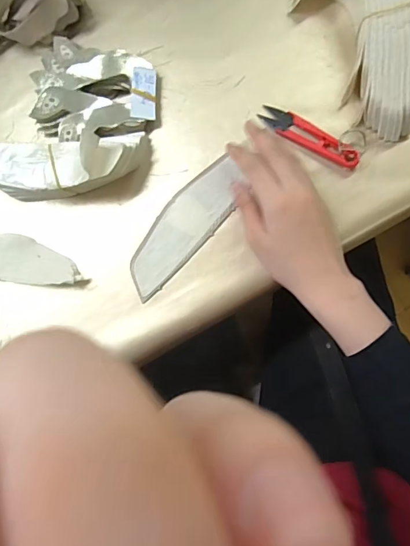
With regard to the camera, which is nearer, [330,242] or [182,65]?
[330,242]

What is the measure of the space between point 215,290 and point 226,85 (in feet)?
0.669

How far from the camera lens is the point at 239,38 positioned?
43.5 centimetres

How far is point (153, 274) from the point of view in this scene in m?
0.427

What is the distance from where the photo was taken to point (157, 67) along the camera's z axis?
0.439m

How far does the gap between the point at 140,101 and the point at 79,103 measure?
0.192 feet

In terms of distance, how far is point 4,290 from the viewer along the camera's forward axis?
17.35 inches

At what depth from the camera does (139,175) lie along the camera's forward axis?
0.440 metres

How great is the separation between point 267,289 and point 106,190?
0.628ft

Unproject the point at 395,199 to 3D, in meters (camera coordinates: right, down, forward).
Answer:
(0.176, -0.068, 0.405)

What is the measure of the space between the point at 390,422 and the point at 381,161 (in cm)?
24.7

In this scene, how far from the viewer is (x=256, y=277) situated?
0.415 metres

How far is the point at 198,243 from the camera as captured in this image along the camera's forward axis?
0.425 m

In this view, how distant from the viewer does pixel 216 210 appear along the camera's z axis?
424 millimetres

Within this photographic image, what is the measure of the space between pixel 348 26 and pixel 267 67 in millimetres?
82

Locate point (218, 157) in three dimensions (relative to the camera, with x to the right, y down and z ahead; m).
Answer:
(0.013, -0.113, 0.427)

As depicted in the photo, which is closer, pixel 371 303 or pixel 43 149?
pixel 371 303

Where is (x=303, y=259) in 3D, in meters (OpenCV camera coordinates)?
(0.083, -0.012, 0.371)

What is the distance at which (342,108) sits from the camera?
417mm

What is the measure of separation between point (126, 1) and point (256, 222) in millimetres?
278

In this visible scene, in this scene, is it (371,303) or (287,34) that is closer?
(371,303)
